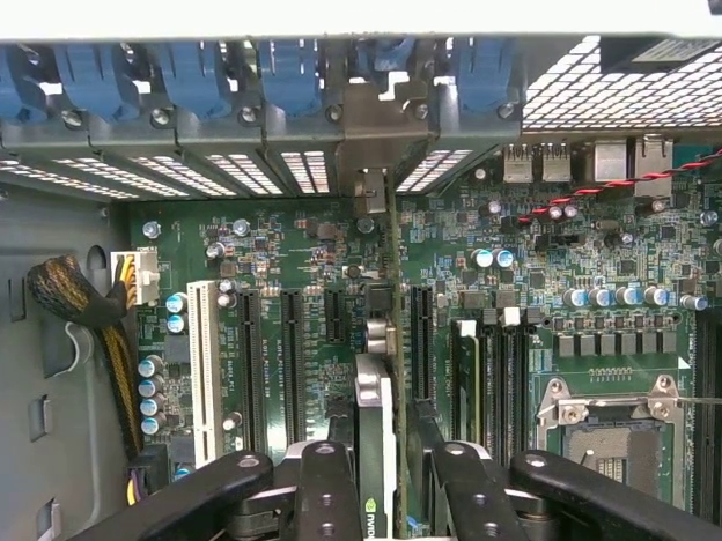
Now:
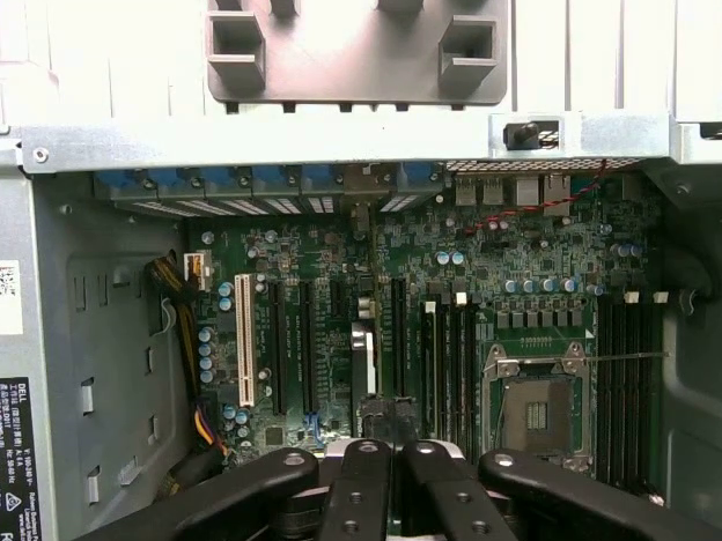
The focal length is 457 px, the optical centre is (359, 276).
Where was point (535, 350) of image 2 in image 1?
[609, 386]
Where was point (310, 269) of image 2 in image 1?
[297, 274]
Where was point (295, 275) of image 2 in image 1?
[275, 283]
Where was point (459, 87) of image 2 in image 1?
hidden
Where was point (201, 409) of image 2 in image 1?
[138, 478]
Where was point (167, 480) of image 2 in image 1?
out of view
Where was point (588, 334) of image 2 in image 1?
[682, 364]
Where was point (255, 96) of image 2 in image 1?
hidden
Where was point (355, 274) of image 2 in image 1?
[361, 282]
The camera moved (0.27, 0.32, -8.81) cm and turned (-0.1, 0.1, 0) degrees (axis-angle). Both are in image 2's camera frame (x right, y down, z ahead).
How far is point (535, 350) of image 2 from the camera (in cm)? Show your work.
Same point in image 1: (609, 386)
Lens distortion: small
With the camera's turn undone = (609, 386) rotated by (0.1, -0.1, 0) degrees = (608, 385)
Shift in x = 608 - 535 = 73 px
Pixels from centre = 608 - 359 = 249 px
Depth = (focal length × move right - pixels from centre × move ahead) / shift = (457 × 0.27 - 249 × (-8.81)) / 73 = (123.39 - (-2193.69)) / 73 = 2317.08 / 73 = 31.7 cm
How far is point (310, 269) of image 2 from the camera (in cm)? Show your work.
Same point in image 1: (297, 274)
Lens distortion: small
With the camera's turn undone = (297, 274) rotated by (0.1, -0.1, 0) degrees = (296, 273)
Shift in x = 296 - 310 = -14 px
Pixels from centre = 296 - 359 = -63 px
Depth = (focal length × move right - pixels from centre × move ahead) / shift = (457 × 0.27 - (-63) × (-8.81)) / (-14) = (123.39 - 555.03) / (-14) = -431.64 / (-14) = 30.8 cm
